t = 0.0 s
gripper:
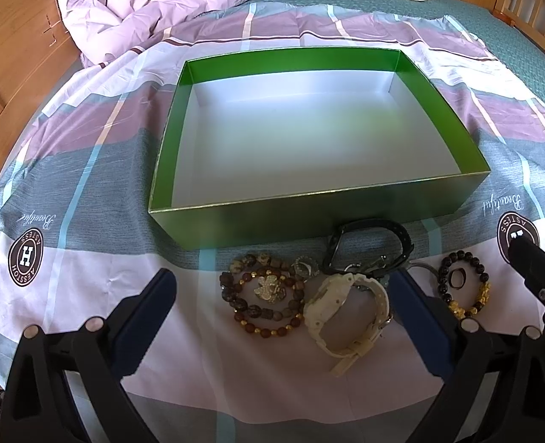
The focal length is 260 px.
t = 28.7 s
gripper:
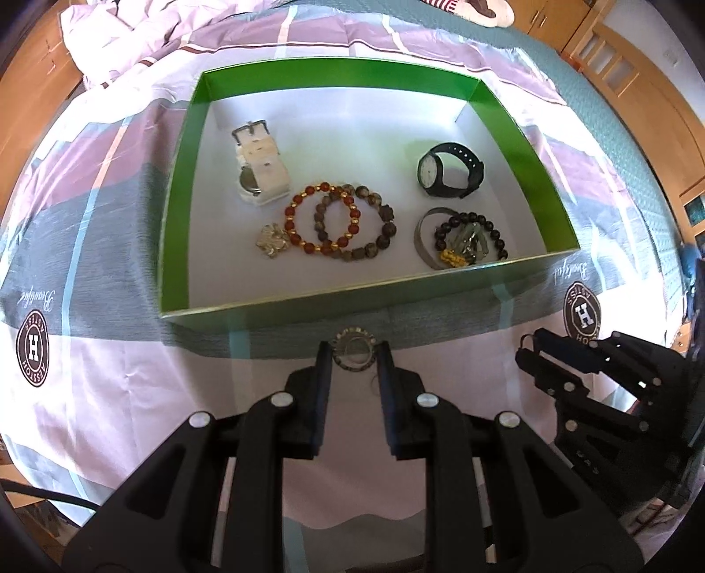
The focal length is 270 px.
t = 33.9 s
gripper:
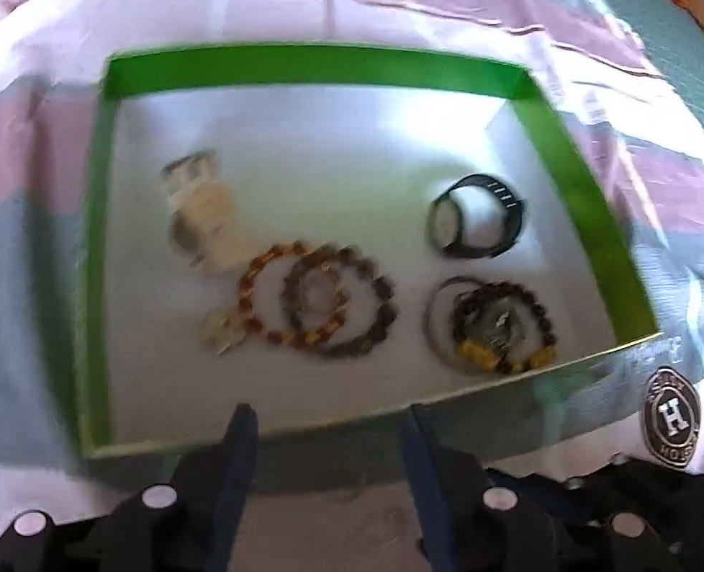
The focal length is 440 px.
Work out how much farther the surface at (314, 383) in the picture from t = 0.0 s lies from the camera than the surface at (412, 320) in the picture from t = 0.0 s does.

8.7 centimetres

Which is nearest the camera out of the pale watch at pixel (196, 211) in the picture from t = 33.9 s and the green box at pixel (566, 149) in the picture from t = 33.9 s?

The pale watch

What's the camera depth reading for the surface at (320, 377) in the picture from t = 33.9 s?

22.2 centimetres

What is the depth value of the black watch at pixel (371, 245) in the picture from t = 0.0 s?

22.0 centimetres

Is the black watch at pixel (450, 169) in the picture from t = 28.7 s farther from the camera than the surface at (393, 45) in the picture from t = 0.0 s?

No

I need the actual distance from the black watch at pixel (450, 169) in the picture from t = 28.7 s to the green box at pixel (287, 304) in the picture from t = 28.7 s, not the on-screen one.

21.4 centimetres

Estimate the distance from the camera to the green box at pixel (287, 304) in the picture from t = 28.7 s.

12.1 centimetres

